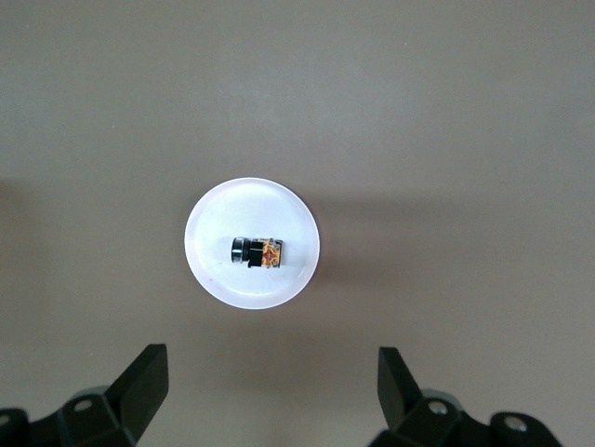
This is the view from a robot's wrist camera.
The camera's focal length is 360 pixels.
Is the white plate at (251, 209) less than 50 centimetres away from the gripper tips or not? yes
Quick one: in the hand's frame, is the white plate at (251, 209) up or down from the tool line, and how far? up by 4.3 centimetres
